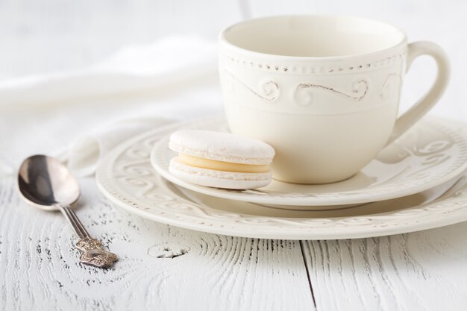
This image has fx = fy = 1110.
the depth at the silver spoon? ~55.1 cm
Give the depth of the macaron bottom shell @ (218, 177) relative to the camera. ~49.2 cm
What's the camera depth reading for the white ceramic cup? ~49.9 cm
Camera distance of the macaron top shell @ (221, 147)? ~49.1 cm
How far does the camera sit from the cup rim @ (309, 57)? ~49.4 cm
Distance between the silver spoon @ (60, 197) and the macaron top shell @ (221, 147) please ~10.4 cm
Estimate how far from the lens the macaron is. ~49.2 cm
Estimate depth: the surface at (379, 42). ~55.8 cm
